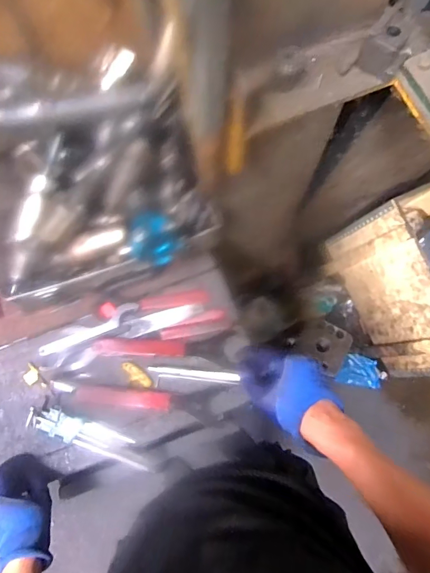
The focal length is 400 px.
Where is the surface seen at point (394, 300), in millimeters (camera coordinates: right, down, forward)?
(543, 45, 1217)

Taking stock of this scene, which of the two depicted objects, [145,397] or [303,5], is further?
[145,397]

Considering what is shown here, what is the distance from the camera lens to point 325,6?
17.82 inches

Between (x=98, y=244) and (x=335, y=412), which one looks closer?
(x=335, y=412)

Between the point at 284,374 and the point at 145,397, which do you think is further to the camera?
the point at 145,397

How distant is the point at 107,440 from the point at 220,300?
11.67 inches

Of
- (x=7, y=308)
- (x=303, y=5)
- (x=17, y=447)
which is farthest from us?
(x=7, y=308)

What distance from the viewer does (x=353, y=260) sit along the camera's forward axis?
1.299 metres

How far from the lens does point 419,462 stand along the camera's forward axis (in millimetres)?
1336

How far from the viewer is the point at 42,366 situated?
0.657 metres

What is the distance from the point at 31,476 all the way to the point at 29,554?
10.3 cm

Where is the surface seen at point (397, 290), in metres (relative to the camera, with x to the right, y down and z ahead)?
(0.539, 0.014, 1.192)

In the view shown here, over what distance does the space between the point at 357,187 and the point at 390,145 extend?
171 mm

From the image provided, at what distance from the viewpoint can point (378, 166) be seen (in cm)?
96.9

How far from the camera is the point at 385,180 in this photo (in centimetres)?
106.9

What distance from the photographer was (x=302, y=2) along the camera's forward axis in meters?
0.437

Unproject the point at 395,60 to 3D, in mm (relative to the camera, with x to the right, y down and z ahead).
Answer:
(205, -255, 470)

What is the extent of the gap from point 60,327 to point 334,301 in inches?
39.46

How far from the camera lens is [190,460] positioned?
636 mm

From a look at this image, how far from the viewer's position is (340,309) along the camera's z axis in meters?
1.428

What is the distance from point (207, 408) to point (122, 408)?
140mm

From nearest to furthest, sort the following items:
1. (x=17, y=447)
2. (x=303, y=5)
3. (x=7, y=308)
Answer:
(x=303, y=5)
(x=17, y=447)
(x=7, y=308)

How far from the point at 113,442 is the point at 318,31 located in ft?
2.072
